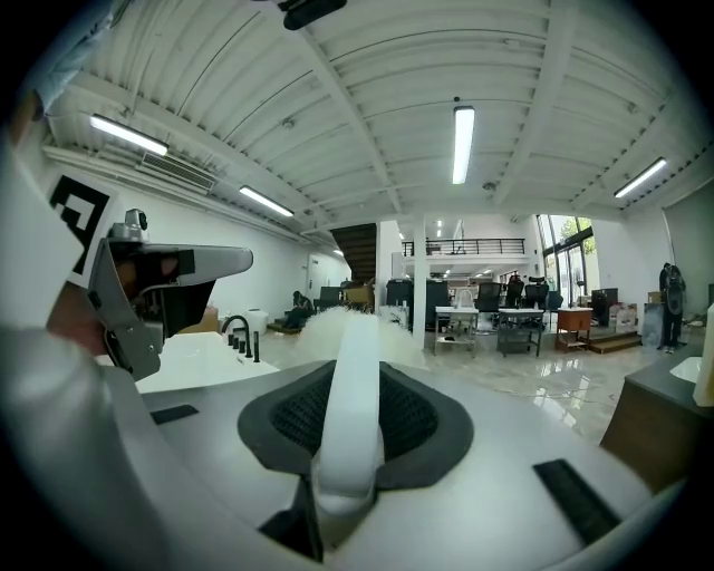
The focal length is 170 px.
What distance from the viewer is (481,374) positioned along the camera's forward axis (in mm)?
1802

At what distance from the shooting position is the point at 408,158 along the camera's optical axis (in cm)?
209.4

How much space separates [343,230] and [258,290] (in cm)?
280.1

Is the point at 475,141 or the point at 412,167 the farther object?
the point at 412,167

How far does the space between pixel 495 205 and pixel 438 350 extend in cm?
308.7

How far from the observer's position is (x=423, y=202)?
3242 millimetres

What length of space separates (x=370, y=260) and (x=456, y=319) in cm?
310.2

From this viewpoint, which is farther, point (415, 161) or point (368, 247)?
point (368, 247)

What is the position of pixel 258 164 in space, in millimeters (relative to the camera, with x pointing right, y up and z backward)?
(-1565, 1841, -2137)

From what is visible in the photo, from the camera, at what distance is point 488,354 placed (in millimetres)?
2454

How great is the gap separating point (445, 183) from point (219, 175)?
3975 millimetres

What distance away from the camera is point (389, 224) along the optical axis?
4.551 metres

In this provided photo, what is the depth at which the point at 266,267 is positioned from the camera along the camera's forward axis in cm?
427.8

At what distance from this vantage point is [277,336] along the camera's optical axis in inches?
139.68

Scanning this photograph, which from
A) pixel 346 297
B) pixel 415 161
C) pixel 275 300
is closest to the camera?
pixel 415 161

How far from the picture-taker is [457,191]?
2703mm

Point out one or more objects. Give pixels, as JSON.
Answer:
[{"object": "handle", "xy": [351, 415]}]

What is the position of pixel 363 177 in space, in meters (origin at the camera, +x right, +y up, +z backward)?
(0.100, 1.770, -2.643)
